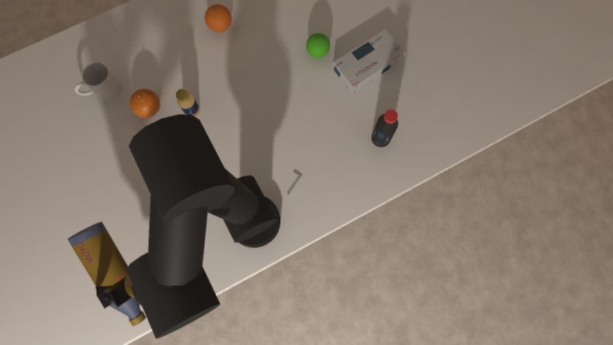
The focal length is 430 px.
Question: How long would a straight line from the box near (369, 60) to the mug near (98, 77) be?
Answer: 0.73 m.

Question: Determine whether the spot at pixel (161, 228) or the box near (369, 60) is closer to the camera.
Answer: The spot at pixel (161, 228).

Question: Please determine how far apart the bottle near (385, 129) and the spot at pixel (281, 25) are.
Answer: 0.46 m.

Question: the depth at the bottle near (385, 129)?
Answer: 1.01 m.

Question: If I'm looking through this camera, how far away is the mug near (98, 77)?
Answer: 1.15 m.

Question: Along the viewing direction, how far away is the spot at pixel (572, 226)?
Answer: 1.84 m.

